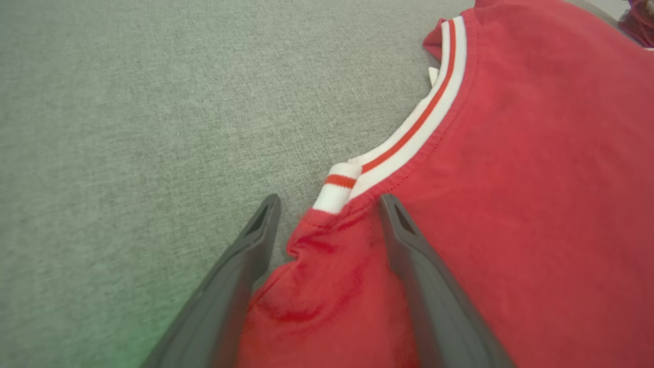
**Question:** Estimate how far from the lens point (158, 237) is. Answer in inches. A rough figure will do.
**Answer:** Approximately 3 inches.

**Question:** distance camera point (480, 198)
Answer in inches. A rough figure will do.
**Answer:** Approximately 4 inches.

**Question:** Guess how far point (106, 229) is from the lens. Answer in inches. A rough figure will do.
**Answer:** Approximately 3 inches.

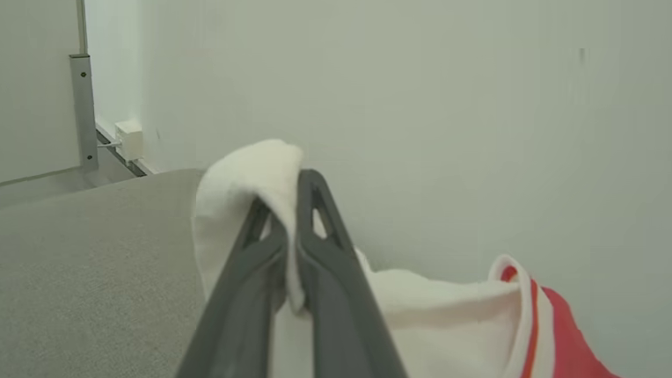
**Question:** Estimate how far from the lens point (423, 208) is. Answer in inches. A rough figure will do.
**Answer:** Approximately 24 inches.

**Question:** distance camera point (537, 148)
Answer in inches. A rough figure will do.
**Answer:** Approximately 19 inches.

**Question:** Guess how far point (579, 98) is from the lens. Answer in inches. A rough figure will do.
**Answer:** Approximately 18 inches.

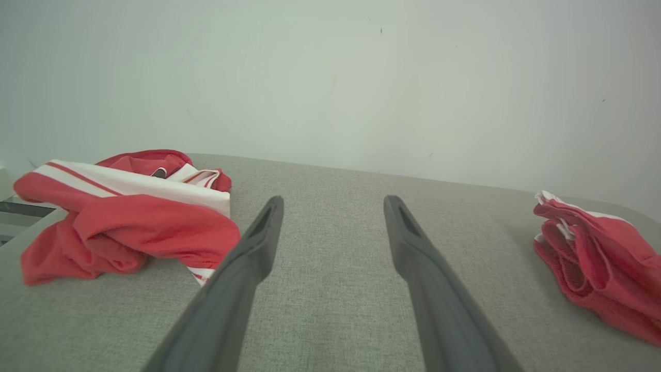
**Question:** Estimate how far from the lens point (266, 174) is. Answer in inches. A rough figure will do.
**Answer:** Approximately 15 inches.

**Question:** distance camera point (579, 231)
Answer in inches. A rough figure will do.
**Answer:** Approximately 10 inches.

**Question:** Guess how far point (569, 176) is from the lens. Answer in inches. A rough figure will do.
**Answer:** Approximately 26 inches.

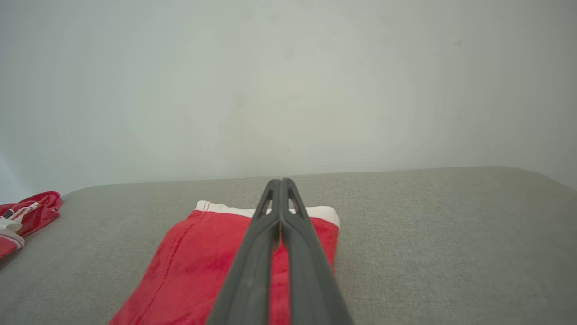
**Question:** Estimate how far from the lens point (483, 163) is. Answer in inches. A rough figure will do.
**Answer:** Approximately 20 inches.

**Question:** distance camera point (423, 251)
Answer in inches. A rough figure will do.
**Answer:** Approximately 9 inches.

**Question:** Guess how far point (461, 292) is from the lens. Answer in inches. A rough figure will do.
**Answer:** Approximately 7 inches.

